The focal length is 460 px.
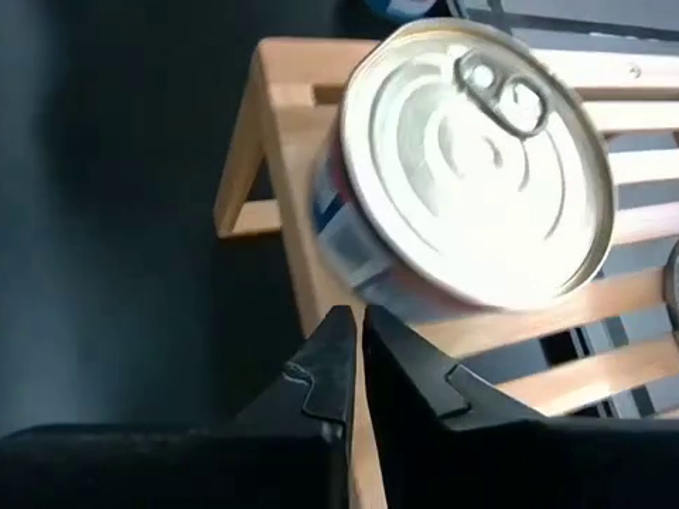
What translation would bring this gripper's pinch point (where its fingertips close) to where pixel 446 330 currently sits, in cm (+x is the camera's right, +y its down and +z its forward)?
(2.9, 0.7, 4.6)

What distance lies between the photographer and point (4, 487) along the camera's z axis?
0.034 metres

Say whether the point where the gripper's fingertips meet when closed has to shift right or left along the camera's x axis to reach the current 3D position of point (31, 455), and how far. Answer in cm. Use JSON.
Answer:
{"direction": "left", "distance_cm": 3.0}

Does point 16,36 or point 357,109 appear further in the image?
point 16,36

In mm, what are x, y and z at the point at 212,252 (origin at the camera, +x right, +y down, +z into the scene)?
(-85, -1, 306)

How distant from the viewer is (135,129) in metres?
0.311

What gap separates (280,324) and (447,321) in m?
0.172

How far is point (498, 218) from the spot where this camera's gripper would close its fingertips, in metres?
0.046

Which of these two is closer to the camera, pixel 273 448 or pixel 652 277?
pixel 273 448

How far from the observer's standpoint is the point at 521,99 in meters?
0.139

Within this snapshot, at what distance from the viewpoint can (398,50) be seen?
5.01 inches

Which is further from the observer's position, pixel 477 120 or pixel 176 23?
pixel 176 23

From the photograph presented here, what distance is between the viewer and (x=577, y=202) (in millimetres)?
134

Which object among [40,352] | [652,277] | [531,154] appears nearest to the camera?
[531,154]

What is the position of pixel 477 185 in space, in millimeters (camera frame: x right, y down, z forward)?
(36, -18, 122)

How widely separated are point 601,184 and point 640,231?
0.086 metres

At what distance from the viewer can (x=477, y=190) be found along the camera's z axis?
0.400 feet

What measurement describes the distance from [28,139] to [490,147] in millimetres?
288

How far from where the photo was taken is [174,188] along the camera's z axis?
0.309 metres

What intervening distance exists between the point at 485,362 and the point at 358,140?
279 millimetres

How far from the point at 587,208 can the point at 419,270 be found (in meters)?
0.059

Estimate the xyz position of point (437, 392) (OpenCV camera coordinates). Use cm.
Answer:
(1.4, 2.0, 6.7)

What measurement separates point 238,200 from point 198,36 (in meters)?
0.176

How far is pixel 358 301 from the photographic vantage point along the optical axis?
5.88 inches

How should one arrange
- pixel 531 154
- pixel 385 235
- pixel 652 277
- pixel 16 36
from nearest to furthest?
pixel 385 235, pixel 531 154, pixel 652 277, pixel 16 36

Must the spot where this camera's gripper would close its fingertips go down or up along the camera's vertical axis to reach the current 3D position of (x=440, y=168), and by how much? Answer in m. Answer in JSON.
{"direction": "up", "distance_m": 0.040}

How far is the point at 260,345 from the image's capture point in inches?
11.82
